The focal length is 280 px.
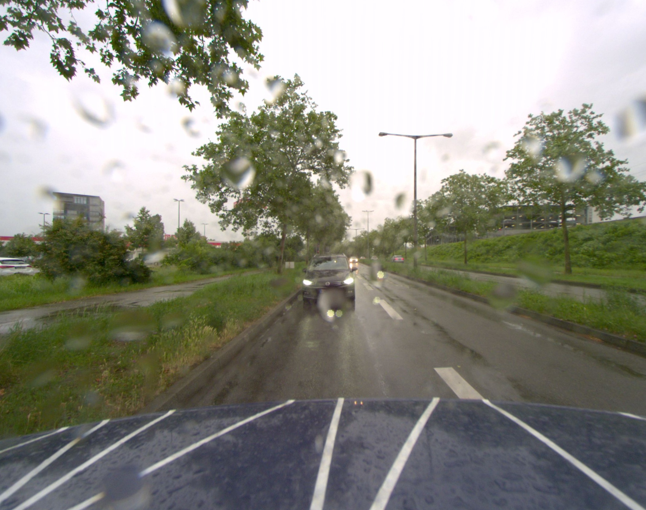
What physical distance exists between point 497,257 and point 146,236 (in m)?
49.1

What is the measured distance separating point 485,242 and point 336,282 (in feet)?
192

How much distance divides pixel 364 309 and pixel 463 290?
4.21 meters

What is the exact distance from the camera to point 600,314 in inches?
229

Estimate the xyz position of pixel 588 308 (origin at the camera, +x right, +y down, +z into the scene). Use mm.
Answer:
(6143, 1235, 6075)

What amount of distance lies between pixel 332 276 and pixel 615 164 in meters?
16.1

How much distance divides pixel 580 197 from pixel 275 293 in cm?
1915

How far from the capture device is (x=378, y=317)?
7.44 metres

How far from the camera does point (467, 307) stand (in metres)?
8.39

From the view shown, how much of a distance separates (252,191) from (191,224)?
26.7m

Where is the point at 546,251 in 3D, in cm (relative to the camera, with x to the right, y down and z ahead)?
(3075, -43, 3656)

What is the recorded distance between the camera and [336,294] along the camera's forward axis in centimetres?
889

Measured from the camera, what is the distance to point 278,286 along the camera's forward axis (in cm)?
1158

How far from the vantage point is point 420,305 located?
354 inches

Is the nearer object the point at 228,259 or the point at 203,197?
the point at 203,197

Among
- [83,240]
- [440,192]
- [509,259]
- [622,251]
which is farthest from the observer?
[509,259]

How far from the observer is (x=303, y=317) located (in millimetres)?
7853

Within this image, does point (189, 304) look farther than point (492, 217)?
No

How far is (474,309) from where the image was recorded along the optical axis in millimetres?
8074

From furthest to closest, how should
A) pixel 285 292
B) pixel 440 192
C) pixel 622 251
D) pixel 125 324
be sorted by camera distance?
1. pixel 440 192
2. pixel 622 251
3. pixel 285 292
4. pixel 125 324

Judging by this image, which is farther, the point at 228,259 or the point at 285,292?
the point at 228,259

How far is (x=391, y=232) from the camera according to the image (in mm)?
73125

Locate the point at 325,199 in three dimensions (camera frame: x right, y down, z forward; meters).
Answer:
(0.34, -6.29, 32.18)
